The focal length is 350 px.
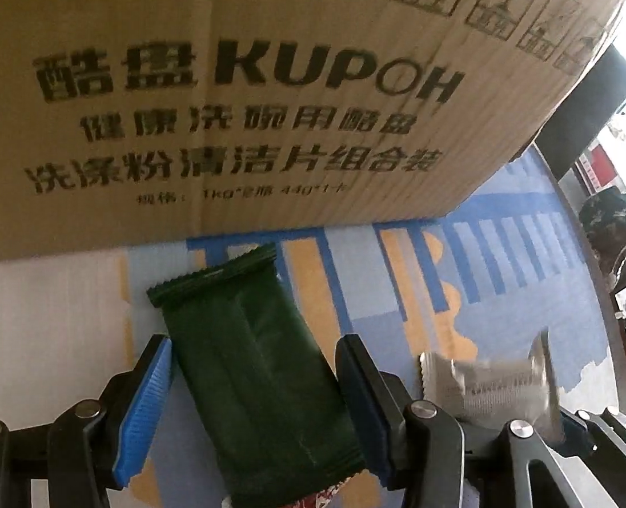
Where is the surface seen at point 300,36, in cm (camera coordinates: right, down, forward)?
(-0.1, -4.3, 6.1)

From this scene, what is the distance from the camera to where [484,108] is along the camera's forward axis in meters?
0.094

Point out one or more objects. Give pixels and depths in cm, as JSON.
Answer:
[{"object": "green packet", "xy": [260, 380], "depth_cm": 10.5}]

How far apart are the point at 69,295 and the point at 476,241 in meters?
0.204

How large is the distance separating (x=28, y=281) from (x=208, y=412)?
94mm

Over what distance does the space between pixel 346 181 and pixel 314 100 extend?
4.3 centimetres

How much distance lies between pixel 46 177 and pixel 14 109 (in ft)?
0.091

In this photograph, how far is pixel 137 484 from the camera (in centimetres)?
9.5

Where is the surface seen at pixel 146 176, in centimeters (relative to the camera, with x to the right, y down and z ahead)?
(-4.6, -2.2, 9.0)

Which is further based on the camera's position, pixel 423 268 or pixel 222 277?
pixel 423 268

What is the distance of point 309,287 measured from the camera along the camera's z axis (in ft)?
0.480

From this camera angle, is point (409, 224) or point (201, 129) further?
point (409, 224)

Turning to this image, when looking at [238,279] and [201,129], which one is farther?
[238,279]

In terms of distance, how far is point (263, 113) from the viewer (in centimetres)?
8.0

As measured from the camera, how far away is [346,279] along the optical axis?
0.153m

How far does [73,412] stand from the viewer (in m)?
0.064

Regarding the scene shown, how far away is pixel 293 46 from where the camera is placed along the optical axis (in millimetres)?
63

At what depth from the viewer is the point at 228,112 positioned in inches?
3.01
